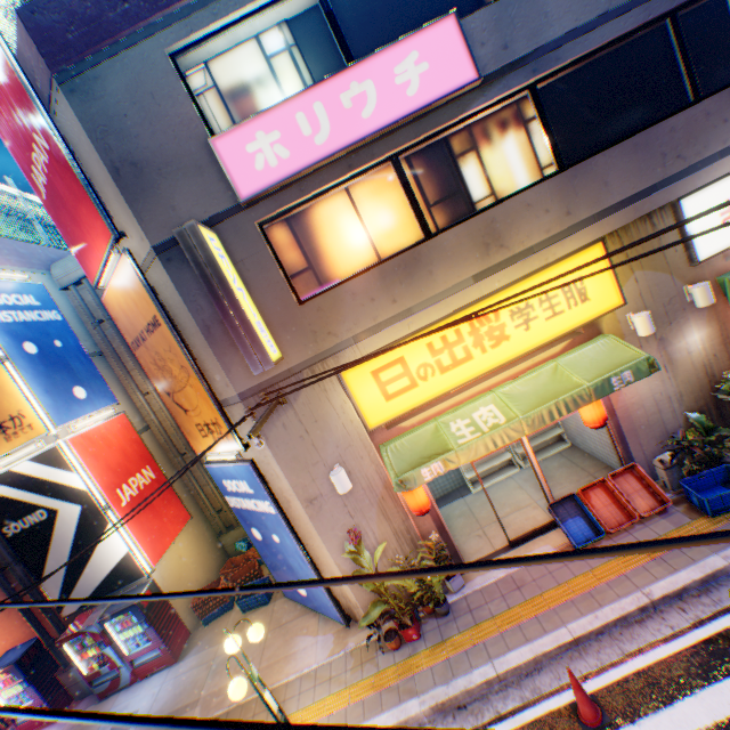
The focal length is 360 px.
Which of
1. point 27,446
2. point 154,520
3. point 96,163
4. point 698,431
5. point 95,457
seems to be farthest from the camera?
point 154,520

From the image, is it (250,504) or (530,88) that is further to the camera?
(250,504)

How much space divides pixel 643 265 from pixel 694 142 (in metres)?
2.22

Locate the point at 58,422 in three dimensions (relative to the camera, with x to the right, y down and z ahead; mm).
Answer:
(-8102, 1524, 9656)

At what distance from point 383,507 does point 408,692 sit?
3.02 metres

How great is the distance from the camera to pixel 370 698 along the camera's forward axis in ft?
21.4

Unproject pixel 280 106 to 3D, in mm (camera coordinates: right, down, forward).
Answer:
(-1415, -4302, 6078)

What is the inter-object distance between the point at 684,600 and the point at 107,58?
12.8 meters

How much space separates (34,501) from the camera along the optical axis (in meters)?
9.57

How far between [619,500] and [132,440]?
44.4 feet

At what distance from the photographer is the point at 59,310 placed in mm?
11586

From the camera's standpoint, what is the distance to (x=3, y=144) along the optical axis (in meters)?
23.8

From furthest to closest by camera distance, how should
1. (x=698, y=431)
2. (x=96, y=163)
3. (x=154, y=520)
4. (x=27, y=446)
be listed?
(x=154, y=520), (x=27, y=446), (x=698, y=431), (x=96, y=163)

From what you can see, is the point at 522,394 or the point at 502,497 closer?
the point at 522,394

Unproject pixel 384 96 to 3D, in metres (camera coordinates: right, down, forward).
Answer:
(0.34, -4.52, 6.14)

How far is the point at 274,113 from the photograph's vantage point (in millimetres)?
6090

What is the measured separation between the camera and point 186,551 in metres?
11.9

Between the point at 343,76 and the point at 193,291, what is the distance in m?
4.45

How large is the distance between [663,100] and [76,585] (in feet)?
58.9

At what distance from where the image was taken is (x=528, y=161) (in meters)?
7.16

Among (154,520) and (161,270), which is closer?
(161,270)

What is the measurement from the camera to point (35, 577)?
9.90 m

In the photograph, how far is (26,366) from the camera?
9555mm
